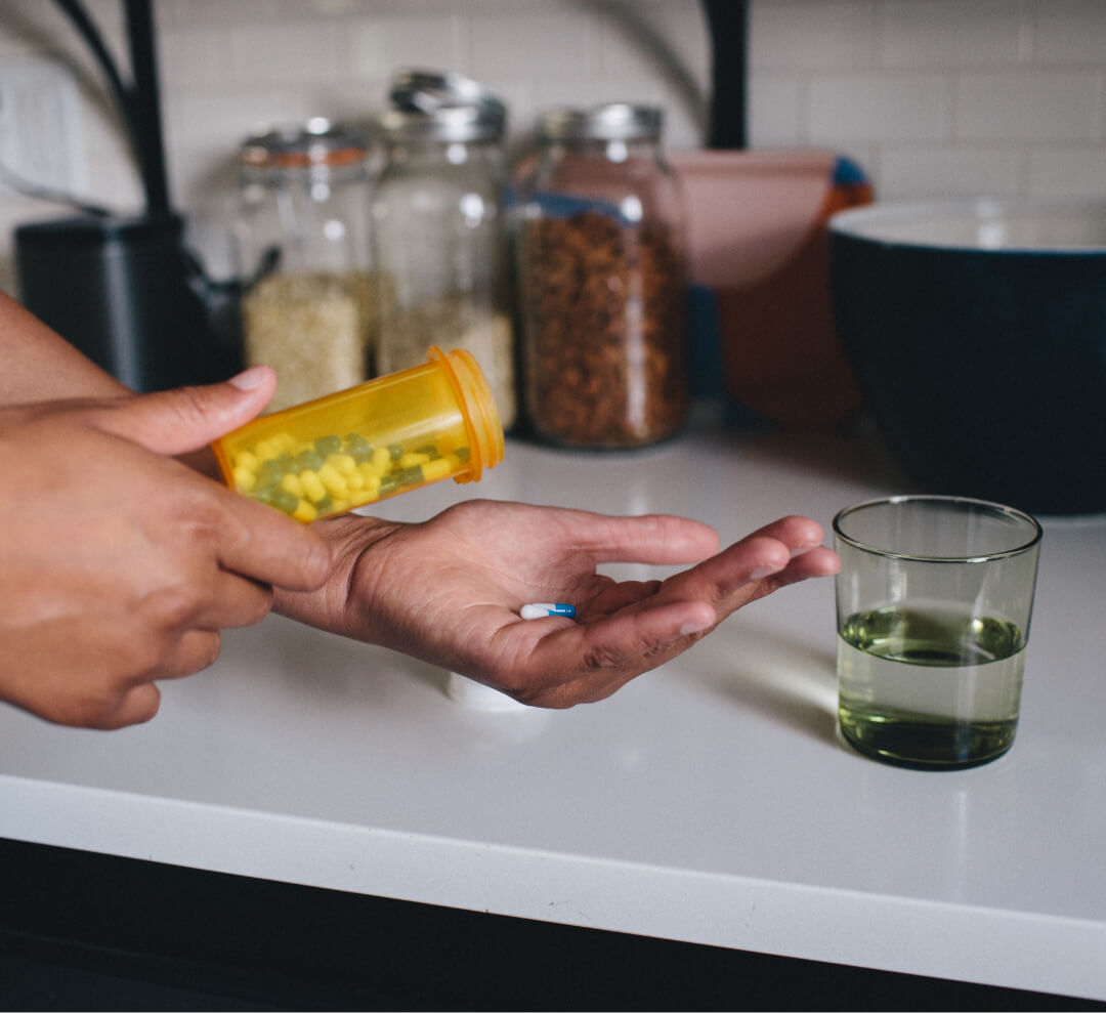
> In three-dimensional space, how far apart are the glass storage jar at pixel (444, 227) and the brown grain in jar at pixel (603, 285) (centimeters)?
roughly 10.5 cm
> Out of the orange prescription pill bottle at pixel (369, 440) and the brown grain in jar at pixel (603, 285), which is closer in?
the orange prescription pill bottle
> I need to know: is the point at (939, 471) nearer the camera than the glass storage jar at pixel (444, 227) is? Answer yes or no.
yes
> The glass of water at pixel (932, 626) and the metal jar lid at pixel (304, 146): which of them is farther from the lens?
the metal jar lid
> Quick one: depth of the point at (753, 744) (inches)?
roughly 23.3 in
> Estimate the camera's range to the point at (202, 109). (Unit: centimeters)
roughly 100.9 cm
